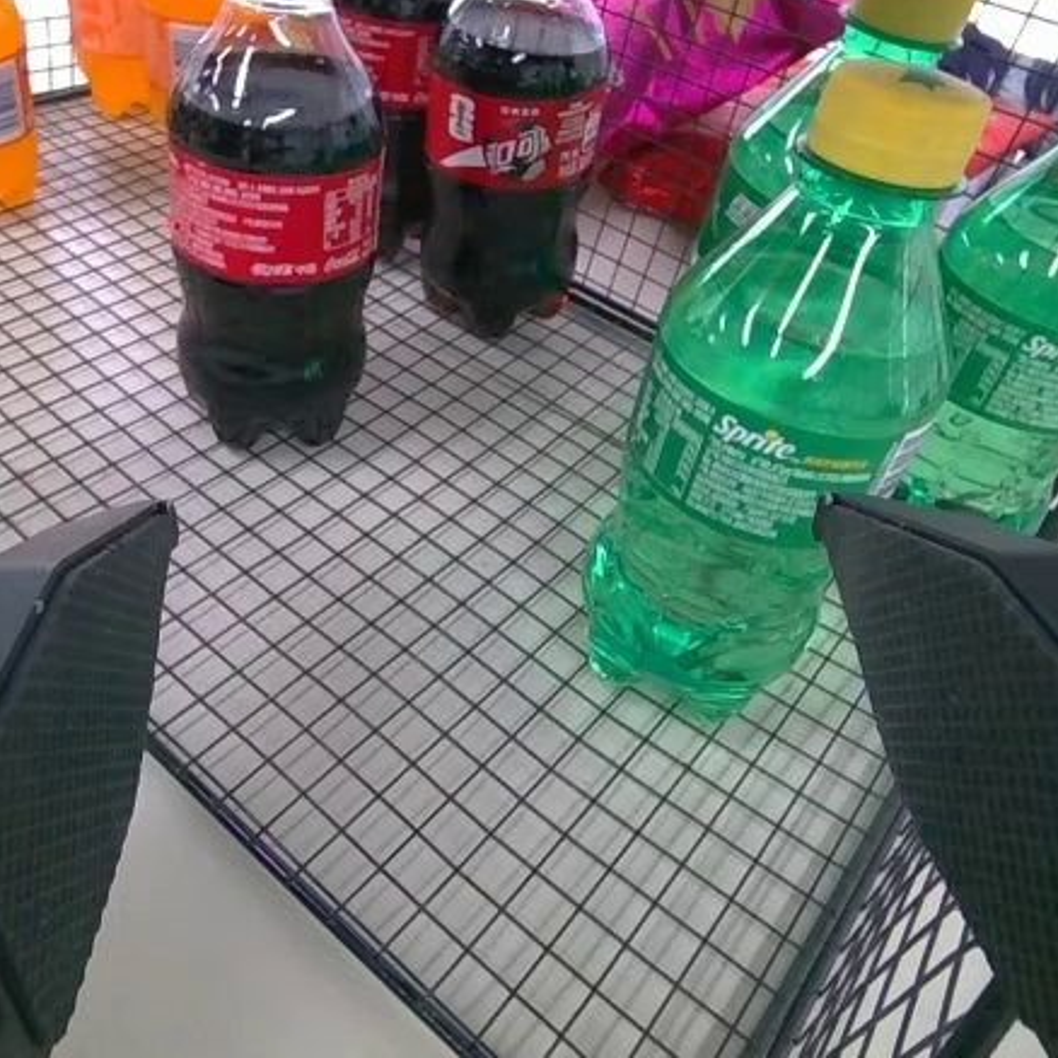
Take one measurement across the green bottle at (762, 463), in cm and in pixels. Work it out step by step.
Physical size ≈ 15.3 cm
Endpoints: (678, 689), (910, 69)
Size in pixels = √((910 − 678)² + (689 − 69)²) = 662 px
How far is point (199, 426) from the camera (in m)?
0.335
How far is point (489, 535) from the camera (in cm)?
31.2
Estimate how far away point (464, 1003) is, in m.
0.202
